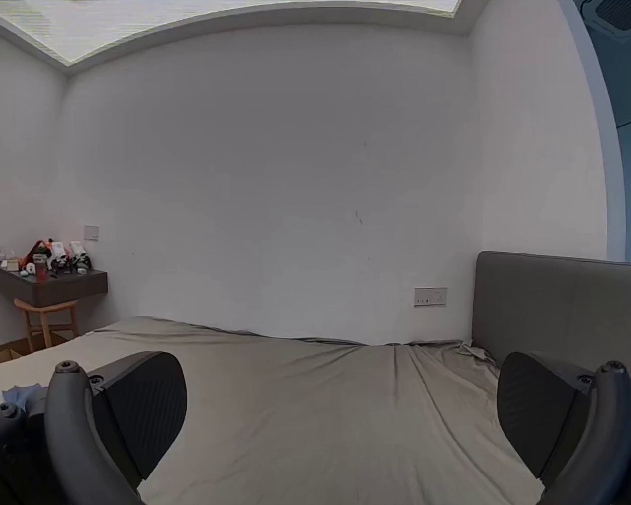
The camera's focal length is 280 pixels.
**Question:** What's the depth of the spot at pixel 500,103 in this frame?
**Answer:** 1.068m.

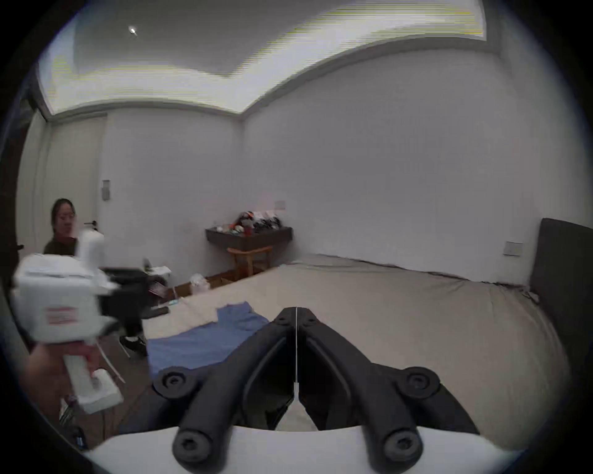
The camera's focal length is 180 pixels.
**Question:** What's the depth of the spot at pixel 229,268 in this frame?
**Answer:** 2.370m.

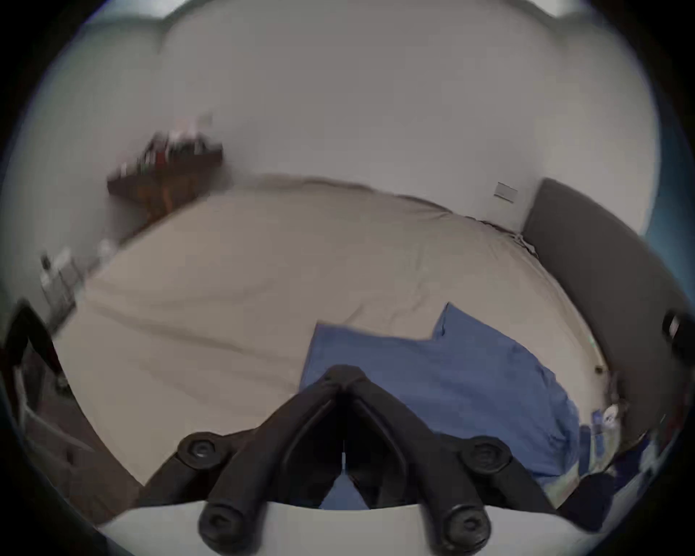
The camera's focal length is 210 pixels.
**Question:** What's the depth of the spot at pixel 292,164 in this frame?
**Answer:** 1.218m.

